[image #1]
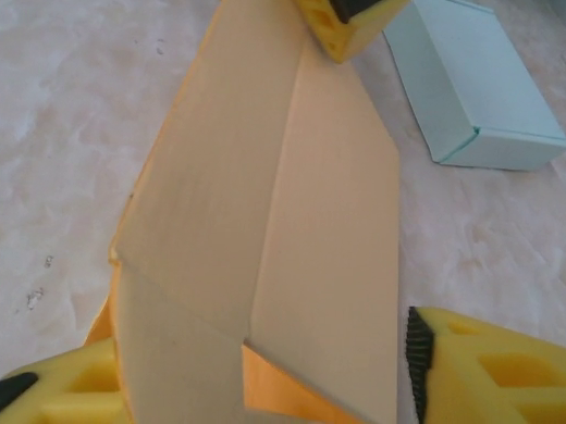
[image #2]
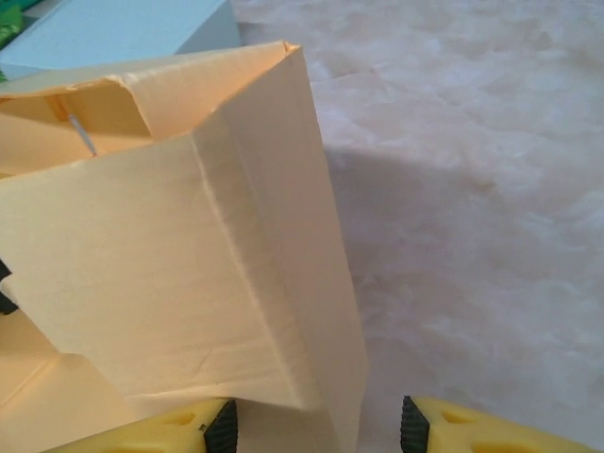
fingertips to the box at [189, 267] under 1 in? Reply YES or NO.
NO
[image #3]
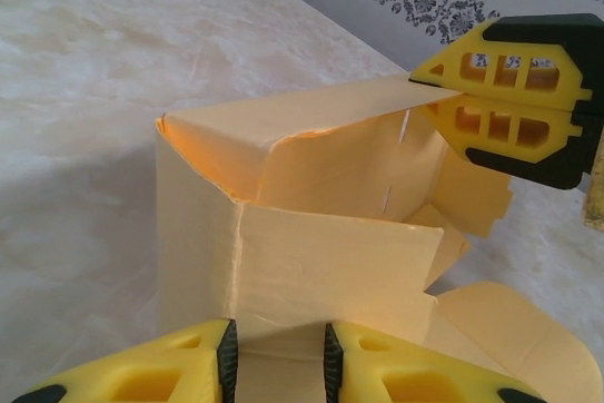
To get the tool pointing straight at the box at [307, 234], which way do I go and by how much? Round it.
right by 0 in / up by 1 in
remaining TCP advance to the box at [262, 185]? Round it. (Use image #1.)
approx. 1 in
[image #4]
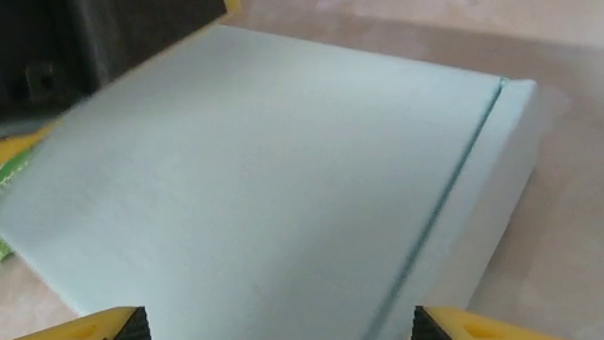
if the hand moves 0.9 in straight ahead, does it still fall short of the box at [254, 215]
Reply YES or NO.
YES
